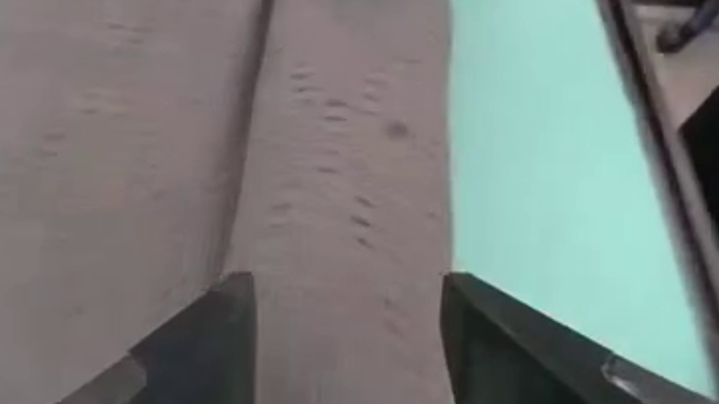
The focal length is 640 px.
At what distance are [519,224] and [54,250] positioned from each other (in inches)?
6.24

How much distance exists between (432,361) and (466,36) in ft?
0.502

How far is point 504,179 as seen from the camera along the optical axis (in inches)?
9.67

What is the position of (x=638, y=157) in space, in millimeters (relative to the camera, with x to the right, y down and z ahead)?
(109, -18, 267)

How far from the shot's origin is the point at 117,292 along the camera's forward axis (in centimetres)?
18.6

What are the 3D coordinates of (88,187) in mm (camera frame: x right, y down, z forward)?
(-86, -5, 195)

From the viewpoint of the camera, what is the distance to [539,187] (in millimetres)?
248

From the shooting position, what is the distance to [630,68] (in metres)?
0.289

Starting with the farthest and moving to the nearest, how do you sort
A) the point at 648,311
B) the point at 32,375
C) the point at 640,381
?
1. the point at 648,311
2. the point at 32,375
3. the point at 640,381

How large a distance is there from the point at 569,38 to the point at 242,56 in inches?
5.75

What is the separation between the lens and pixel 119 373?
68 mm

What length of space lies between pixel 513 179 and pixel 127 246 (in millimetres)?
141

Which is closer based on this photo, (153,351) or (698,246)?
(153,351)

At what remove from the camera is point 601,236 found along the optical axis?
0.245 metres

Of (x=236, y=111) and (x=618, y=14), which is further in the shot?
(x=618, y=14)

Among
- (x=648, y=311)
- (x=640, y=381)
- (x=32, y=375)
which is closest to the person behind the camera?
(x=640, y=381)

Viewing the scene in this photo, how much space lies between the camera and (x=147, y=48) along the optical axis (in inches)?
8.73

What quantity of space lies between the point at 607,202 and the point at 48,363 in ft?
0.664

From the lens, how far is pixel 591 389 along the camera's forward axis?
0.069 m

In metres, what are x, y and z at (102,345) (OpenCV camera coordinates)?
(-0.075, 0.042, 0.179)

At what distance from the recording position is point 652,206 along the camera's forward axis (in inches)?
10.15

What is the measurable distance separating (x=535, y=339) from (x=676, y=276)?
0.188 metres

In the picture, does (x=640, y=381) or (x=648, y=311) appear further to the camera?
(x=648, y=311)
